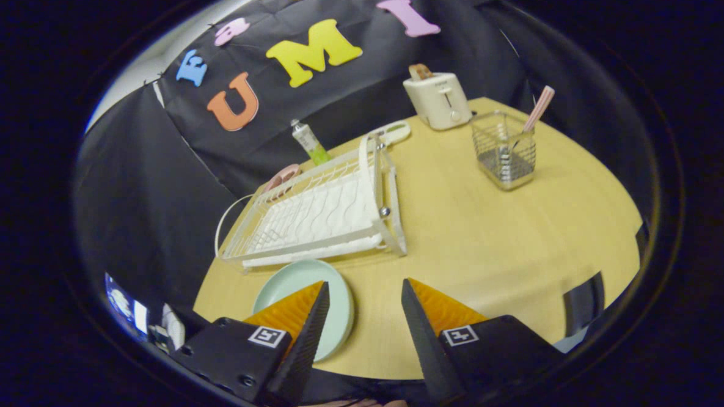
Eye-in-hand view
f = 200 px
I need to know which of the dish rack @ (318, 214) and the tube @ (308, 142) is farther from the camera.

The farther one is the tube.

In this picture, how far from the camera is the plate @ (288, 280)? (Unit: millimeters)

Looks like 284 mm.

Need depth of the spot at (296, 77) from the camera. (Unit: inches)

The depth is 24.5 in.

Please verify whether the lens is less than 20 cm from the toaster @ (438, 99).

No

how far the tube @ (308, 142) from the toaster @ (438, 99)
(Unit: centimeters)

They're about 40.8 cm apart.

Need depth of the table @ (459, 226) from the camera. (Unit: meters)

Close to 0.224 m.

